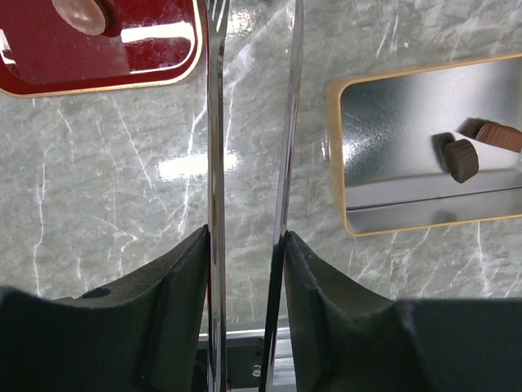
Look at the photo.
Is my end effector aligned on the red tray at x=123, y=61 inside 4.4 cm? (yes/no)
No
Left or right of the gripper: the open gold tin at x=334, y=163?
Right
By how much should the gripper move forward to bring its tips level with the open gold tin at x=334, y=163? A rough figure will do.
10 cm
What's the approach distance from the fingertips to the red tray at x=123, y=61? A rough figure will do.
15 cm
